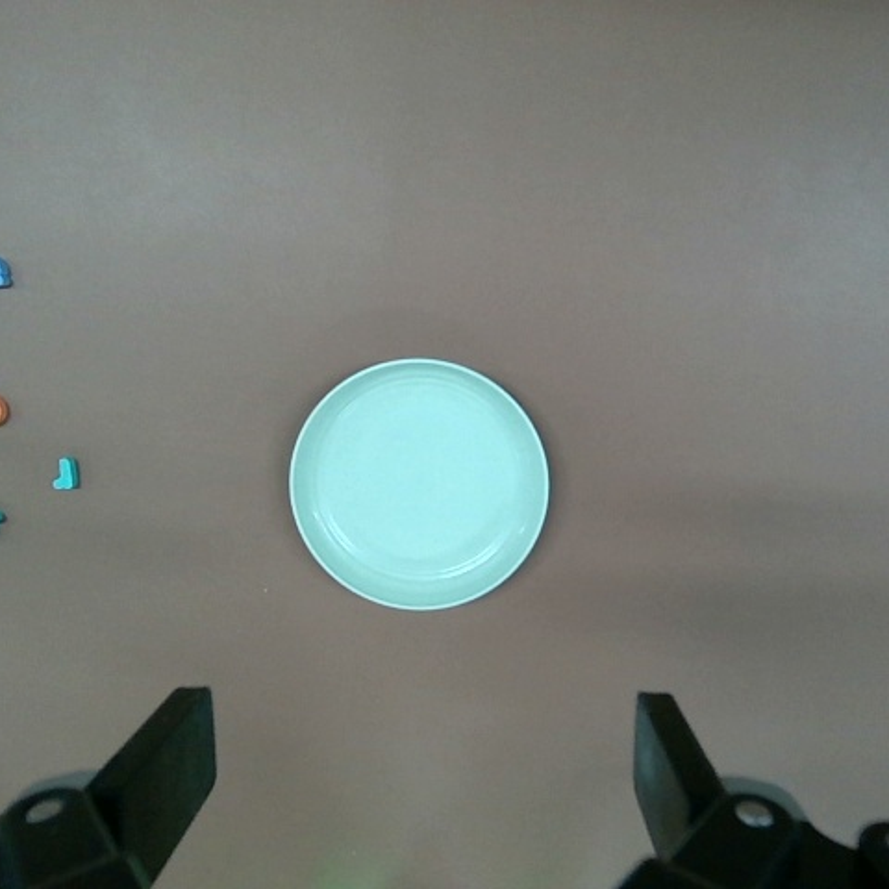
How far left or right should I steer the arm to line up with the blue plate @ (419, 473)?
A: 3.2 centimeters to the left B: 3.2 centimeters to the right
A
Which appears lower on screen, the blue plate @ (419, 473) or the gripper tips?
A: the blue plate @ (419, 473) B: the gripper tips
B
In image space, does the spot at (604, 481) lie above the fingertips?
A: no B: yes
B
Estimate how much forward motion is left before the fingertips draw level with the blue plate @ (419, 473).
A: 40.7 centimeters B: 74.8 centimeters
A
